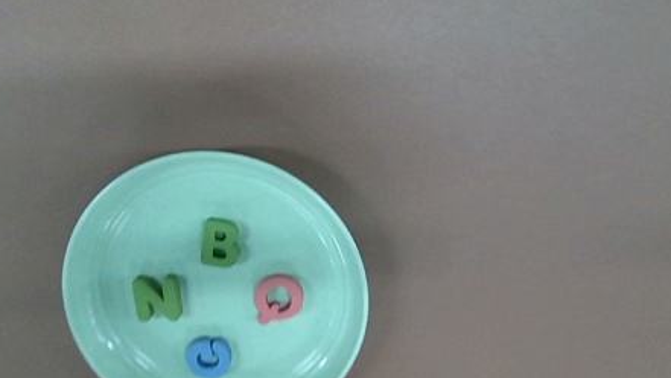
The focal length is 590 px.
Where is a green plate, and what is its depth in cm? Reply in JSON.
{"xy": [143, 230], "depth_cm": 38.9}
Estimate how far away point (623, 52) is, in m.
0.356
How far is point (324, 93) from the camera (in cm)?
36.5
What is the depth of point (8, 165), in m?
0.380
